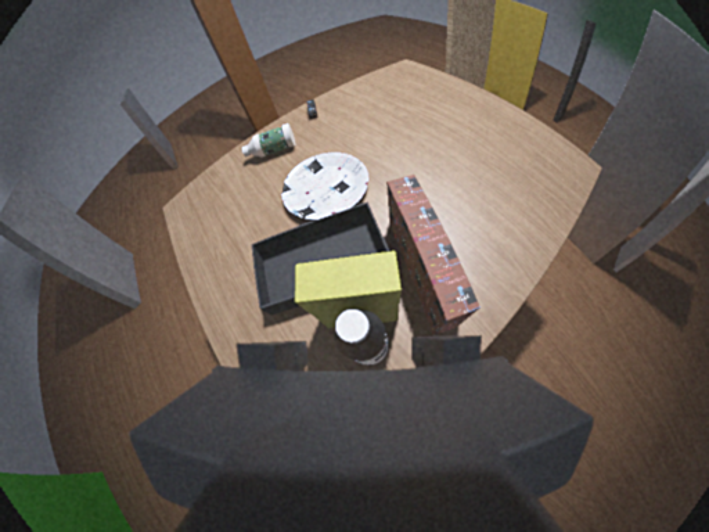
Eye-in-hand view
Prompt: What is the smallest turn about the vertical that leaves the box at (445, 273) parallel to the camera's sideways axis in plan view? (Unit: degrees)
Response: 75°

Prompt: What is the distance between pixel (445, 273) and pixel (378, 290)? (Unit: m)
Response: 0.10 m

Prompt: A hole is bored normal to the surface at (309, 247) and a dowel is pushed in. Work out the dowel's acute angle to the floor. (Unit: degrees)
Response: 89°

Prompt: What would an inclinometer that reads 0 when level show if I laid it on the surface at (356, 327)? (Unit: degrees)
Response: 1°

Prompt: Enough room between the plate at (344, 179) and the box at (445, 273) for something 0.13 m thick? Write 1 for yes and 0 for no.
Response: 0

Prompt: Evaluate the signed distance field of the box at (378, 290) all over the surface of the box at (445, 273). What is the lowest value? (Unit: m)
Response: 0.04 m

